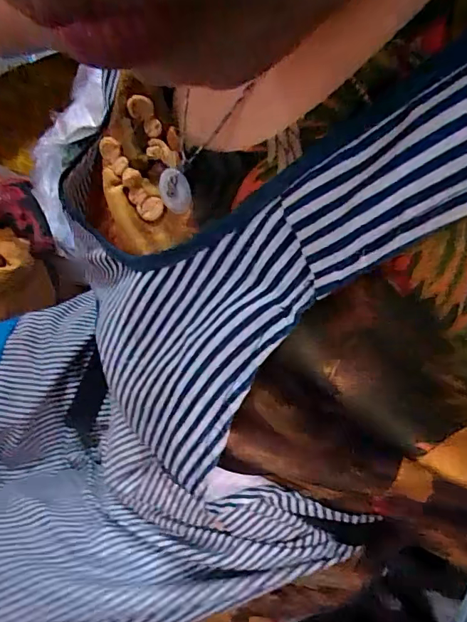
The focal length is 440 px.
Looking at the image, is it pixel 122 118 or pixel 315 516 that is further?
pixel 315 516

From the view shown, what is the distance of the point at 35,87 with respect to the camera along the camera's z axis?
1227 millimetres

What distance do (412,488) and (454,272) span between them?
93 millimetres

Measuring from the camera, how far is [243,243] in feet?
0.54

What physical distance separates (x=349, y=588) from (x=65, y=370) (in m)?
0.34

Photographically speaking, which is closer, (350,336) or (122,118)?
(350,336)

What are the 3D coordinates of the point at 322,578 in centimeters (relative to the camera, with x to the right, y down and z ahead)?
(7.4, 22.3, 37.1)

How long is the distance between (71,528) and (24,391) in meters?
0.15

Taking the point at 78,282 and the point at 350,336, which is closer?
the point at 350,336

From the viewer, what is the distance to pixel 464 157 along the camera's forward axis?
0.11 meters

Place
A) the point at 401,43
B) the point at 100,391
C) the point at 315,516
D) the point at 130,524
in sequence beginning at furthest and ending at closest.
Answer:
the point at 100,391, the point at 130,524, the point at 315,516, the point at 401,43

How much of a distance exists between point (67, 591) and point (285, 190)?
1.266ft

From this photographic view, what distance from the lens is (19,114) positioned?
4.078 ft

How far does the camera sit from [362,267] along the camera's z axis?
0.426 feet

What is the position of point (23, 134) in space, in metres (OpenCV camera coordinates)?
(-0.595, -0.502, 1.262)

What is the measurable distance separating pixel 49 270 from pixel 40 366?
331mm

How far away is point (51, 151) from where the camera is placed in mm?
914

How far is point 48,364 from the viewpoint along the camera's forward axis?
1.574ft

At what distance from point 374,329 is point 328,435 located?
0.183 ft

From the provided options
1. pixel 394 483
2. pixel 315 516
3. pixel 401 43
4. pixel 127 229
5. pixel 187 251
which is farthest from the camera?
pixel 315 516

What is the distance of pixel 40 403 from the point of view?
471mm

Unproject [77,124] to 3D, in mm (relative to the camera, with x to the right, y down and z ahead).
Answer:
(-317, -378, 903)

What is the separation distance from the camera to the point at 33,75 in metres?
1.23
